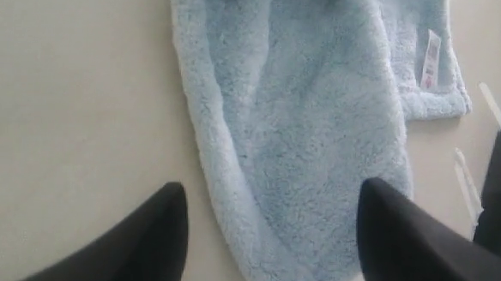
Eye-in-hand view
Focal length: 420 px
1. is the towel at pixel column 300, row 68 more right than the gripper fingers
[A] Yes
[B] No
[A]
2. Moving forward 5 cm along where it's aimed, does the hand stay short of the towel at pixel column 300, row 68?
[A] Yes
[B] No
[A]
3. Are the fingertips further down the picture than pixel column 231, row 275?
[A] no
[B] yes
[A]
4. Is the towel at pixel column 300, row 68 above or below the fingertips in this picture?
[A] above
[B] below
[A]
